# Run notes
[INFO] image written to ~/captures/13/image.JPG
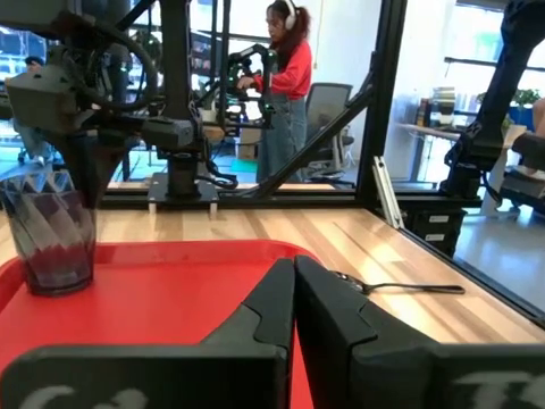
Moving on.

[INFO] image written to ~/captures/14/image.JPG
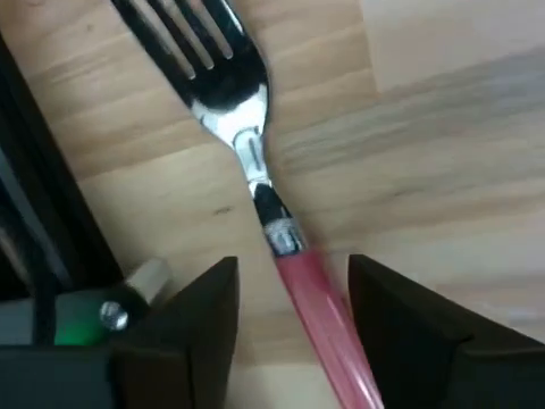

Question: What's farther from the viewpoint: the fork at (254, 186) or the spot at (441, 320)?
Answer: It would be the fork at (254, 186).

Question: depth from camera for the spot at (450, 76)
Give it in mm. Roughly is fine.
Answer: Looks like 95 mm.

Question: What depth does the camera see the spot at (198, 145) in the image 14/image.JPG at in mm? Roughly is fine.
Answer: 120 mm or so.

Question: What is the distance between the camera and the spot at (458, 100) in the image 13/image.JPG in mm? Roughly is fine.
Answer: I'd estimate 3920 mm.

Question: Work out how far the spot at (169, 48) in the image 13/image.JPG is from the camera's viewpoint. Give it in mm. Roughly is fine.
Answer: I'd say 532 mm.

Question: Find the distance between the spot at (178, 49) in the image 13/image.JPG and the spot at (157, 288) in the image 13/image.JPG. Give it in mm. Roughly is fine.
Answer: Estimated: 346 mm.

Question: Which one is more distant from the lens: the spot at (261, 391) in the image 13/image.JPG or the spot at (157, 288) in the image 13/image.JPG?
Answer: I'd go with the spot at (157, 288) in the image 13/image.JPG.

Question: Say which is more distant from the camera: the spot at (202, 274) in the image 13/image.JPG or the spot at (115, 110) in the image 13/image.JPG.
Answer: The farther one is the spot at (202, 274) in the image 13/image.JPG.

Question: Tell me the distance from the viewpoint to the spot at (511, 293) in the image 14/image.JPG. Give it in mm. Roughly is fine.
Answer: About 113 mm from the camera.

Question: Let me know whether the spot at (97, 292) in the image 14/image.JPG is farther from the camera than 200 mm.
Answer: no

